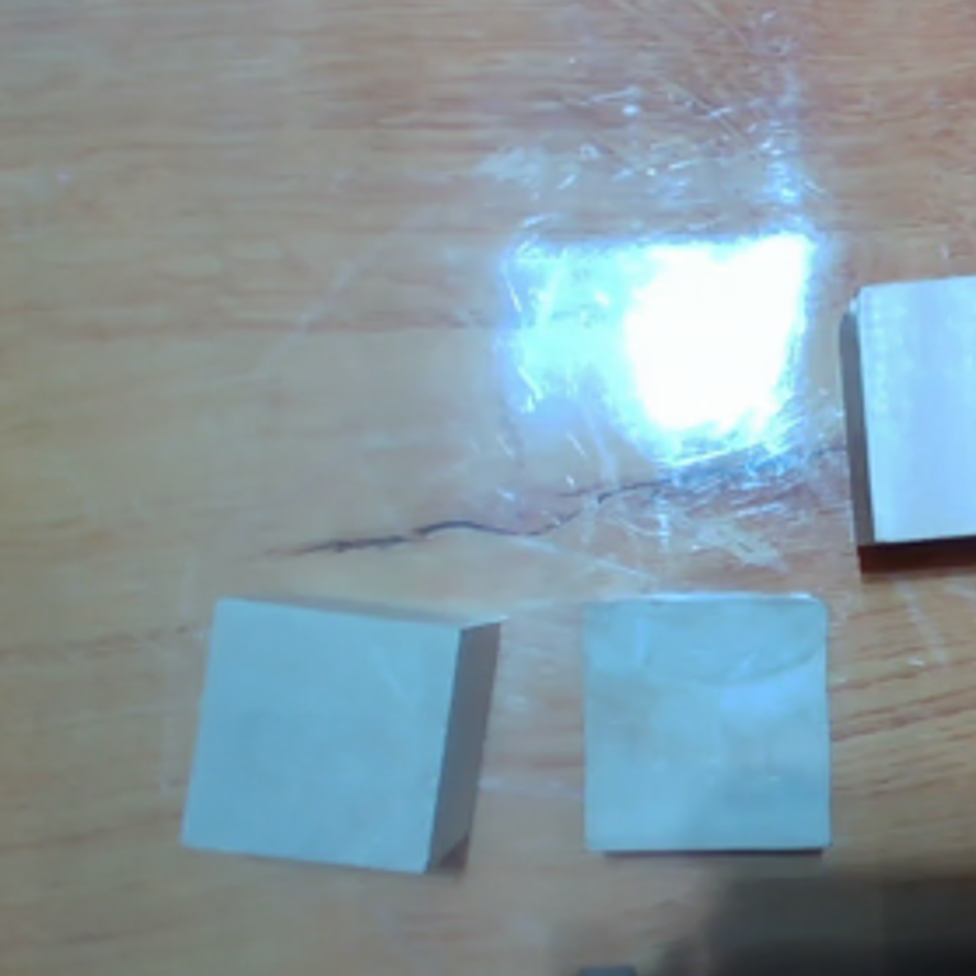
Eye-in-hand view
**Width of the pale block at <704, 662> greater than 7 cm? Answer yes or no.**
No

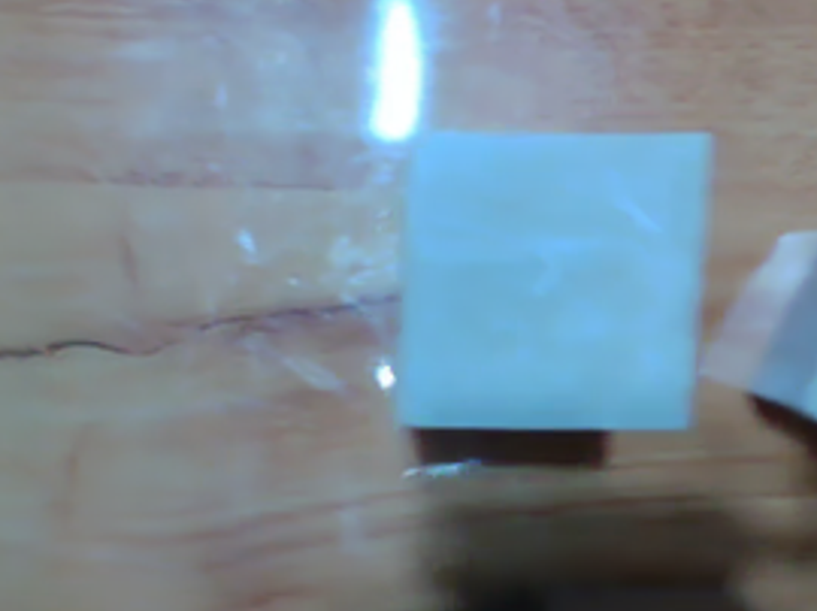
**Width of the block at <555, 219> greater than 2 cm? Answer yes or no.**
Yes

